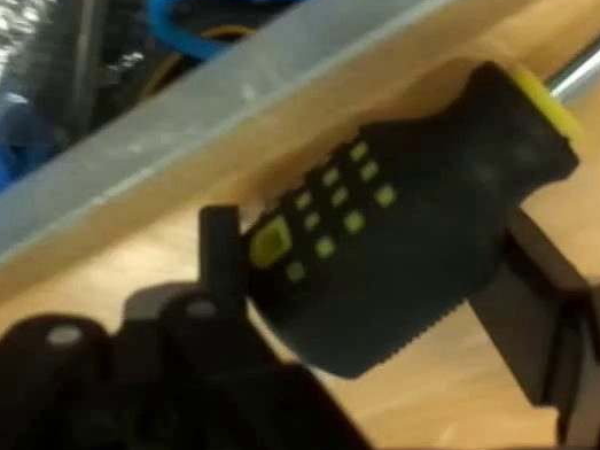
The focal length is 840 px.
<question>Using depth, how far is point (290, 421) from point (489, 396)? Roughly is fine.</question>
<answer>Roughly 12 cm.</answer>
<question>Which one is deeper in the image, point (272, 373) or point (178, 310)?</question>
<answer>Point (178, 310).</answer>
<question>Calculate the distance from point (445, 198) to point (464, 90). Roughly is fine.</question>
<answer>Roughly 2 cm.</answer>
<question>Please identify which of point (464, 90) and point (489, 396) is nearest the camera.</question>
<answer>Point (464, 90).</answer>
